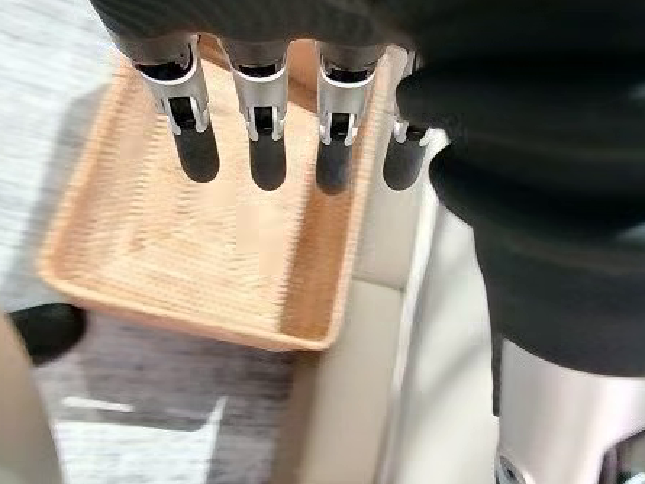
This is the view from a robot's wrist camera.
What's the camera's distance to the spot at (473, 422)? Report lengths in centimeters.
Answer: 39.2 cm
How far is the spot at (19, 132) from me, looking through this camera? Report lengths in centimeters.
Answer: 56.0 cm
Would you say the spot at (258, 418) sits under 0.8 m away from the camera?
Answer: Yep
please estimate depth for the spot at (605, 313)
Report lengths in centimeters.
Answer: 5.7 cm
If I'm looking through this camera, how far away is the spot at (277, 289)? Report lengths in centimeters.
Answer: 54.3 cm
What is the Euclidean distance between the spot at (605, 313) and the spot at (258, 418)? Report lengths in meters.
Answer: 0.626 m
